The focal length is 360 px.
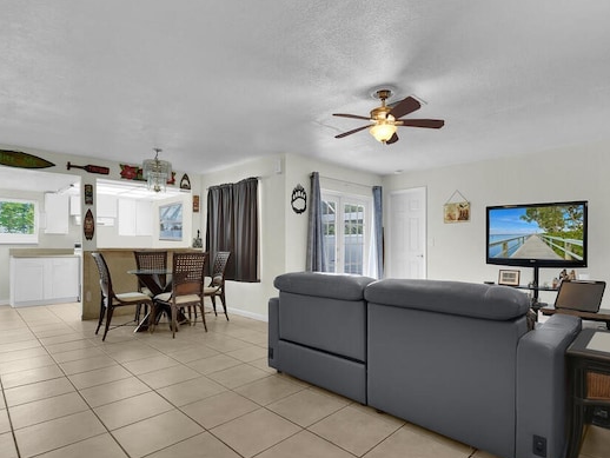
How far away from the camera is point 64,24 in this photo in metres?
2.19

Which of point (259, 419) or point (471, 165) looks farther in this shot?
point (471, 165)

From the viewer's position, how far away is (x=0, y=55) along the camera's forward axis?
2546 mm

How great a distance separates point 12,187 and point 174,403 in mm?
6931

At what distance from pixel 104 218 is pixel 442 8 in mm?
8328

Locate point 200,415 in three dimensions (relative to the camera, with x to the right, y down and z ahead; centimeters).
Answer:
(-64, 115, 222)

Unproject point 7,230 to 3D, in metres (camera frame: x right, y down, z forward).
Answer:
(-5.72, 0.04, 7.24)

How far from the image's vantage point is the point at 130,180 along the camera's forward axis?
583 centimetres

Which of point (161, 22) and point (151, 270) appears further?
point (151, 270)

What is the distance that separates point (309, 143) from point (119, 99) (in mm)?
2123

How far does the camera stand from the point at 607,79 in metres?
2.75

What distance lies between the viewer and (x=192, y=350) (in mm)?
3610

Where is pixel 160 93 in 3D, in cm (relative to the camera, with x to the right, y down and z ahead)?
(-120, -113, 315)

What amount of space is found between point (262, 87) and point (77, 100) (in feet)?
5.44

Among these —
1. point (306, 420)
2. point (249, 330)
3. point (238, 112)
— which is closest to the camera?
point (306, 420)

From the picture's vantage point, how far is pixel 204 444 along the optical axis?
188 cm

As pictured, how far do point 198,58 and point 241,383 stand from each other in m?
2.36

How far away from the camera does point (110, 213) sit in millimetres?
8437

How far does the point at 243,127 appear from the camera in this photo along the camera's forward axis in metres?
4.04

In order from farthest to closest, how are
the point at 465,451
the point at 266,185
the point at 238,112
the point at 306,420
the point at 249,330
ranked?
the point at 266,185, the point at 249,330, the point at 238,112, the point at 306,420, the point at 465,451

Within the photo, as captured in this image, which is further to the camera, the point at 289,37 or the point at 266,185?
the point at 266,185

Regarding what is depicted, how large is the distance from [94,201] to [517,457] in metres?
5.79

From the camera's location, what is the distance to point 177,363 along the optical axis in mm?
3214
